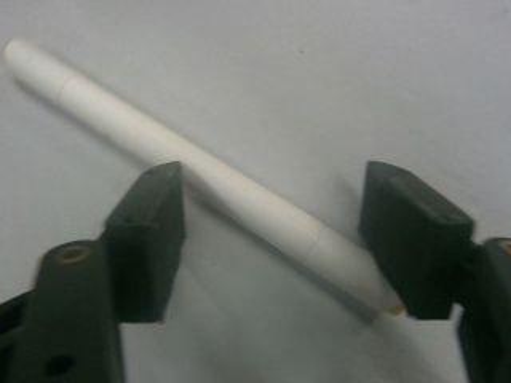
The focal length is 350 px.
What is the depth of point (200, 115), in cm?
11.7
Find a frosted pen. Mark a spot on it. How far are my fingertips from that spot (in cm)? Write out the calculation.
Where the fingertips would meet: at (275, 218), depth ≈ 11.2 cm
Frosted pen: at (318, 248), depth ≈ 9.8 cm
Forward = object depth − fingertip depth = 9.8 − 11.2 = -1.4 cm
Right of the fingertips ≈ 1.1 cm
Down from the fingertips ≈ 0.8 cm
Total distance = √(forward² + right² + down²) = √((-1.4)² + 1.1² + 0.8²) = 2.0 cm
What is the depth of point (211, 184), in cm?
10.1
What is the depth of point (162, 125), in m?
0.112
